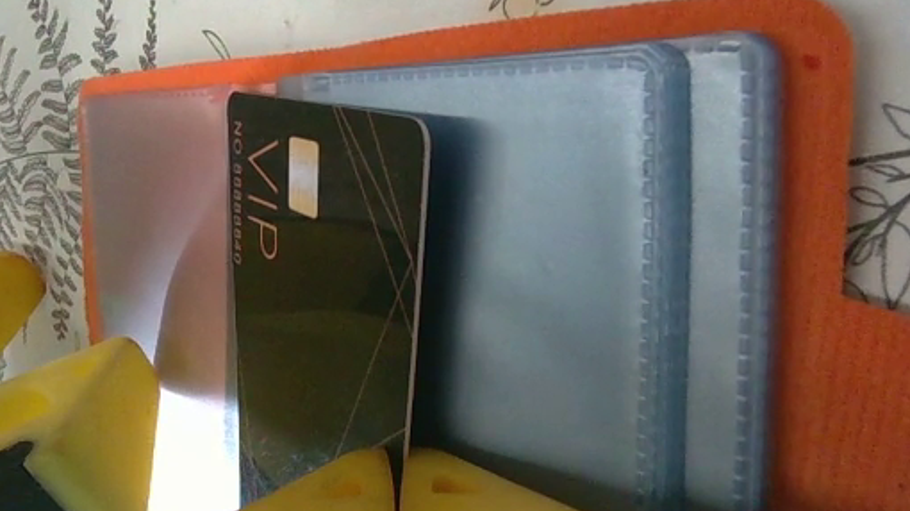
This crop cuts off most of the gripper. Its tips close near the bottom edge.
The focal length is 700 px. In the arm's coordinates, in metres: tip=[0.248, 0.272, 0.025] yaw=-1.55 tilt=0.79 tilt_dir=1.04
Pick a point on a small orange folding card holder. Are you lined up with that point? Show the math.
Small orange folding card holder: at (864, 374)
Spot straight below the gripper: (453, 458)
Error right in the picture ≈ 0.050 m
Error up in the picture ≈ 0.022 m
Picture right, in the arm's axes = (cos(yaw), sin(yaw)) = (cos(-1.55), sin(-1.55)) = (0.021, -1.000)
Picture up, in the arm's axes = (-sin(yaw), cos(yaw)) = (1.000, 0.021)
Move = error right · picture right + error up · picture up = 0.050 · (0.021, -1.000) + 0.022 · (1.000, 0.021) = (0.023, -0.050) m
New position = tip + move = (0.248, 0.272) + (0.023, -0.050) = (0.271, 0.222) m
Distance to move = √(0.023² + (-0.050)²) = 0.055 m
Lined up (within 0.02 m)? 0.055 ≥ 0.02, so no
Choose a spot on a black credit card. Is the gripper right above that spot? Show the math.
Black credit card: at (329, 183)
Spot straight below the gripper: (453, 458)
Error right in the picture ≈ -0.010 m
Error up in the picture ≈ 0.041 m
Picture right, in the arm's axes = (cos(yaw), sin(yaw)) = (cos(-1.55), sin(-1.55)) = (0.021, -1.000)
Picture up, in the arm's axes = (-sin(yaw), cos(yaw)) = (1.000, 0.021)
Move = error right · picture right + error up · picture up = -0.010 · (0.021, -1.000) + 0.041 · (1.000, 0.021) = (0.041, 0.011) m
New position = tip + move = (0.248, 0.272) + (0.041, 0.011) = (0.289, 0.283) m
Distance to move = √(0.041² + 0.011²) = 0.042 m
Lined up (within 0.02 m)? 0.042 ≥ 0.02, so no
